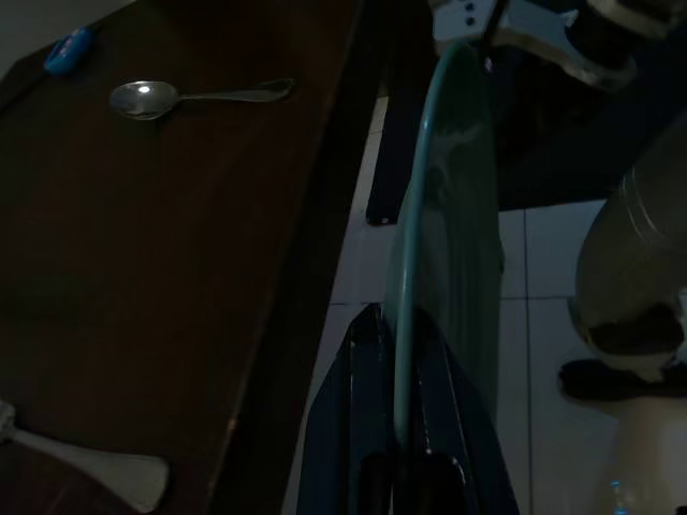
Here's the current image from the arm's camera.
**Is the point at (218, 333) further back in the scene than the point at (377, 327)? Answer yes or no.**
yes

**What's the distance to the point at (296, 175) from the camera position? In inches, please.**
roughly 9.9 inches

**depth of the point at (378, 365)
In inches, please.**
roughly 3.1 inches

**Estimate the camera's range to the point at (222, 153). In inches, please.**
roughly 11.6 inches

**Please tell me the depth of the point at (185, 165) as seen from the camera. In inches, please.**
roughly 12.2 inches

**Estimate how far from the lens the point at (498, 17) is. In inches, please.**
roughly 9.8 inches

